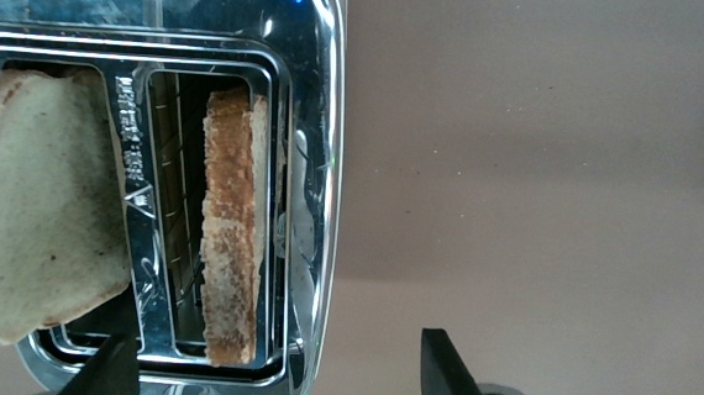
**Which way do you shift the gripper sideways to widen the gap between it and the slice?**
right

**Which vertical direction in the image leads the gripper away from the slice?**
down

